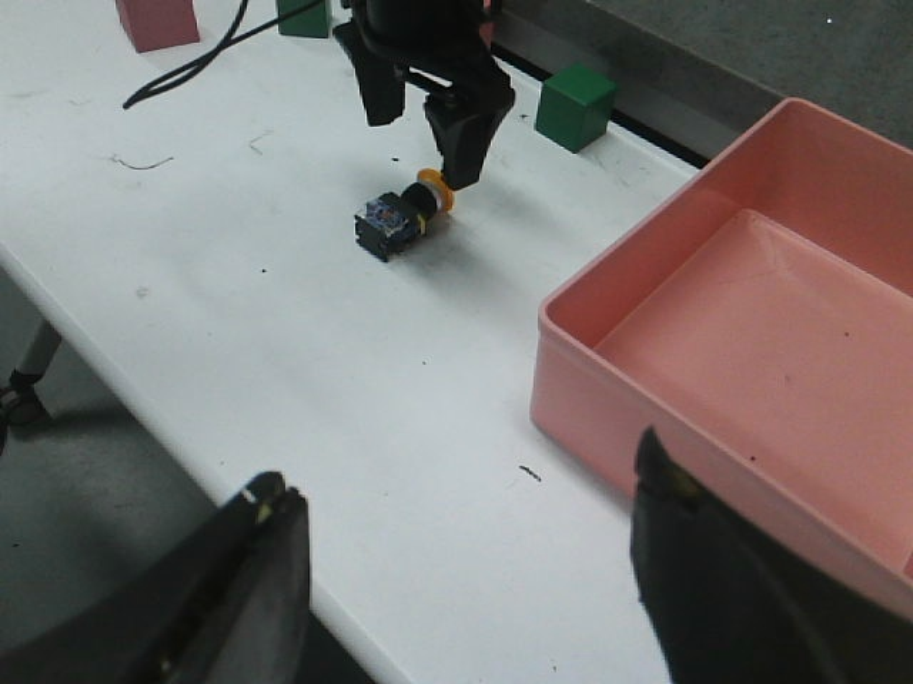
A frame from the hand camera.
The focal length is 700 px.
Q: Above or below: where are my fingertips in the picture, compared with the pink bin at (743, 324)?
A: below
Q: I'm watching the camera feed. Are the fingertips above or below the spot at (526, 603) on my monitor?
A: above
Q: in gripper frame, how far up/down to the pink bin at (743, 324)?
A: down 10.5 cm
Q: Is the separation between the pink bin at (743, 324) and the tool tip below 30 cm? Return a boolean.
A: false
